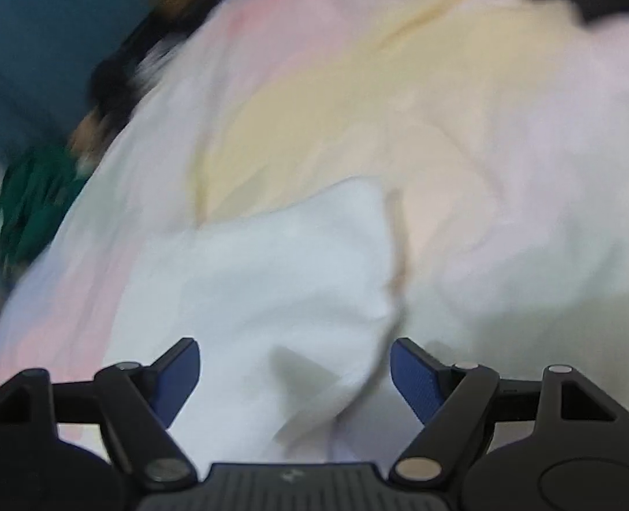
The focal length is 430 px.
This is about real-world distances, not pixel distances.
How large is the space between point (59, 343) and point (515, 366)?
1.414ft

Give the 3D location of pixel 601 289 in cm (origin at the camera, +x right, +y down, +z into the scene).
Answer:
(12.6, 1.5, 15.7)

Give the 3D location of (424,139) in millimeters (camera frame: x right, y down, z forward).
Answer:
(71, -74, 263)

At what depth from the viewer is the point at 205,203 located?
37.1cm

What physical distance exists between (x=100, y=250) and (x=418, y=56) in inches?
15.11

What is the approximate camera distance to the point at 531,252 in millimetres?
186

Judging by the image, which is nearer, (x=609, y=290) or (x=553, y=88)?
(x=609, y=290)

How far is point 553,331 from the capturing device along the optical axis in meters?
0.163

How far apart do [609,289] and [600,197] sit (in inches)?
1.89

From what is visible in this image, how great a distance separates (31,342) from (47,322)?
3.6 cm

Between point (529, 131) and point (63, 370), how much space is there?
0.445 meters

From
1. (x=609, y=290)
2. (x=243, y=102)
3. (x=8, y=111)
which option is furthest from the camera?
(x=8, y=111)

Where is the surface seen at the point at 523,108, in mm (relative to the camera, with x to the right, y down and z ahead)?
(126, -88, 225)

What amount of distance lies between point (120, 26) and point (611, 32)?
1789 mm

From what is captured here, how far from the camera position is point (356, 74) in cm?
33.8

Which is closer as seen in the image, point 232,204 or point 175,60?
point 232,204

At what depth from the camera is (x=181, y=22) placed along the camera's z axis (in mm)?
949

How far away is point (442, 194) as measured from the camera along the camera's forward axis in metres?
0.234

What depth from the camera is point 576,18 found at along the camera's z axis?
0.219 m

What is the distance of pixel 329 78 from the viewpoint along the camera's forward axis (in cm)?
35.8

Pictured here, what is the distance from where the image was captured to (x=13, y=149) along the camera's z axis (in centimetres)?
128.7

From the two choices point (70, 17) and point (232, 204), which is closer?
point (232, 204)

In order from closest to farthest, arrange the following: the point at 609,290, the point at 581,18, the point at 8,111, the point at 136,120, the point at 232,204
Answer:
1. the point at 609,290
2. the point at 581,18
3. the point at 232,204
4. the point at 136,120
5. the point at 8,111
